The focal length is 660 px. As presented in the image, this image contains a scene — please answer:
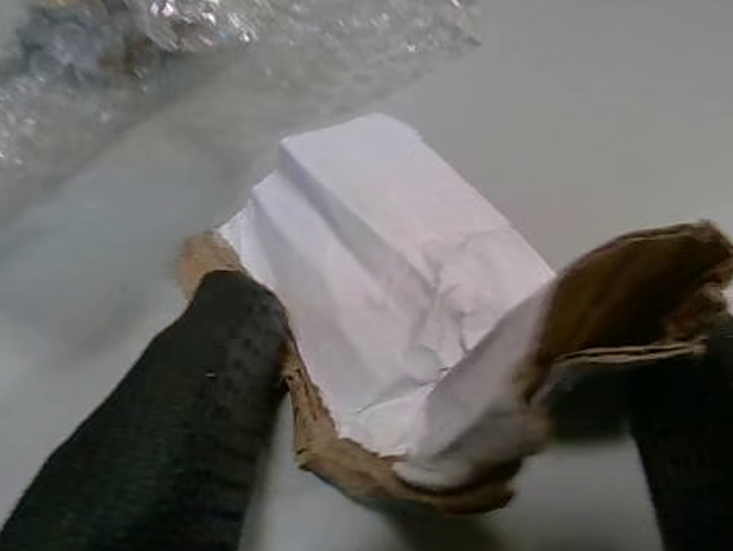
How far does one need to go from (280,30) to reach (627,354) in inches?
4.18

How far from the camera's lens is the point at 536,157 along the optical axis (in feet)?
0.437

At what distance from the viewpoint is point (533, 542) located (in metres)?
0.086

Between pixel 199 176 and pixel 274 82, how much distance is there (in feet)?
0.091

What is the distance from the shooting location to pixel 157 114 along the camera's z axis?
0.133 m

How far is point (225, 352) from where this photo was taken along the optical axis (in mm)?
79

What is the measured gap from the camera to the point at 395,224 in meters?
0.110

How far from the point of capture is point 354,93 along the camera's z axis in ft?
0.466

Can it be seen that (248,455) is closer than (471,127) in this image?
Yes

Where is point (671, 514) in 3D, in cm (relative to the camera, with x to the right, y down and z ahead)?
(3.9, 3.1, 8.3)

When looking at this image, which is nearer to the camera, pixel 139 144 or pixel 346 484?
pixel 346 484

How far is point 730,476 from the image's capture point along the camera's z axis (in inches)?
2.74

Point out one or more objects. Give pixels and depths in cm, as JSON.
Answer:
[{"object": "crumpled paper scrap", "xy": [408, 310], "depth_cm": 9.8}]

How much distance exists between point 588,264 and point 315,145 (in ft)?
0.224

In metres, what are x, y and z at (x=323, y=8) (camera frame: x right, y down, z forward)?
(-0.010, -0.061, 0.149)

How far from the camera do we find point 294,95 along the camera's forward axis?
14.0cm

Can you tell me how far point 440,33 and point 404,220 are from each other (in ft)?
0.203

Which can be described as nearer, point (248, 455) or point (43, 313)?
point (248, 455)
